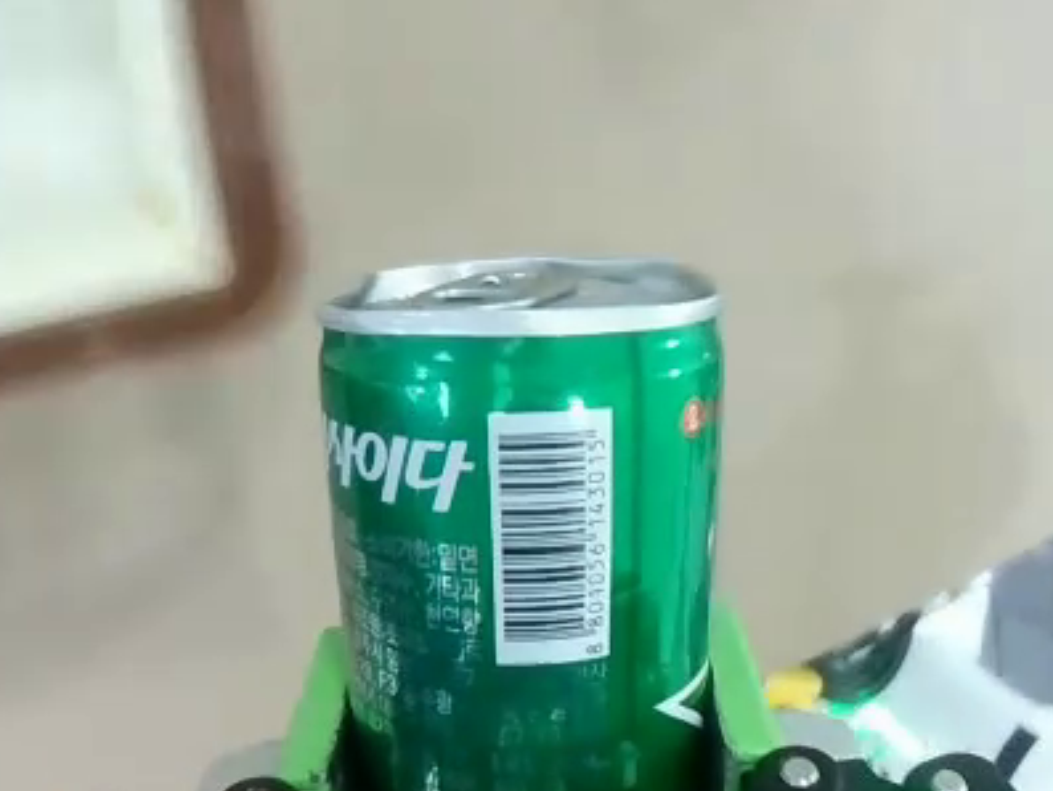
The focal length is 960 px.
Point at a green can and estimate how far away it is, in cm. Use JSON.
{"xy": [521, 407], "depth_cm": 10.0}
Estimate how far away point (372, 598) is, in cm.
11.3
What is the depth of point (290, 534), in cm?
43.9
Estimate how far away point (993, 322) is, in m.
0.608
